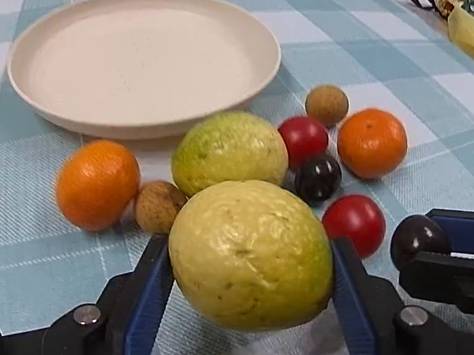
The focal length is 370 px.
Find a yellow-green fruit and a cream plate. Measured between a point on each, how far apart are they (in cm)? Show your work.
Yellow-green fruit: at (248, 248), depth ≈ 9.7 cm
Cream plate: at (131, 63), depth ≈ 26.5 cm
Offset in the image plane ≈ 12.6 cm
Depth offset = 26.5 − 9.7 = 16.8 cm
Total distance = √(offset in the image plane² + depth offset²) = √(12.6² + 16.8²) = 21.0 cm
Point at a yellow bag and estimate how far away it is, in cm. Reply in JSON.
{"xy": [467, 30], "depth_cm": 59.2}
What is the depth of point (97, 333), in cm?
7.4
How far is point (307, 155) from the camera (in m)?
0.199
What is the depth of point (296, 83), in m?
0.282
